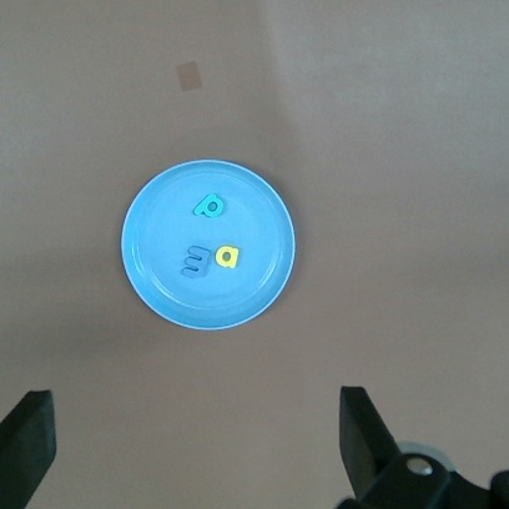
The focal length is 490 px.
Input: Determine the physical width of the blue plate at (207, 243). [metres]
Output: 0.197 m
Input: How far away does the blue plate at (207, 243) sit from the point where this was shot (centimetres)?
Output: 56.9 cm
